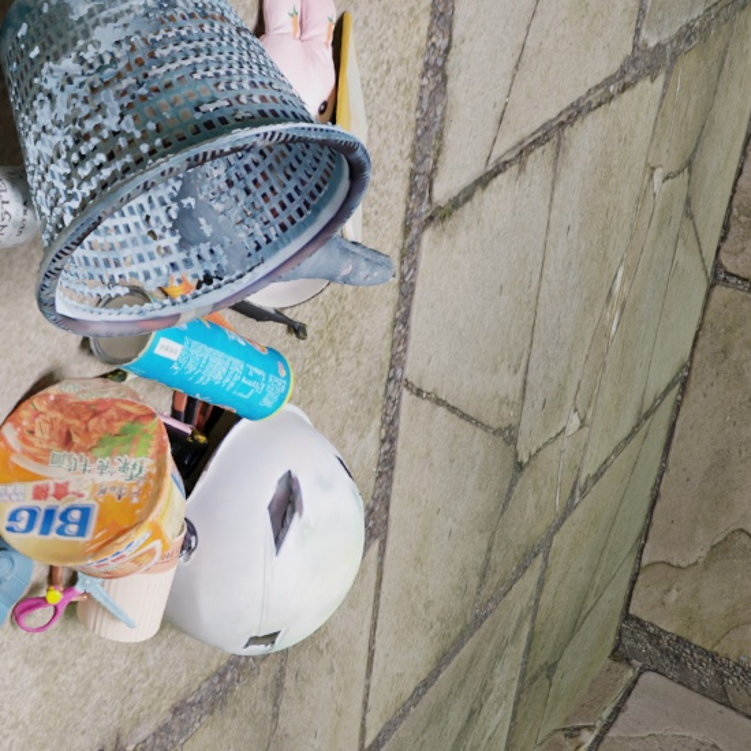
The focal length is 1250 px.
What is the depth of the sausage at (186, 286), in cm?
113.7
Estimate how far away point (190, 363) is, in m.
1.054
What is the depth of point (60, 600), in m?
1.071
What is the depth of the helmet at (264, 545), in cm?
122.6
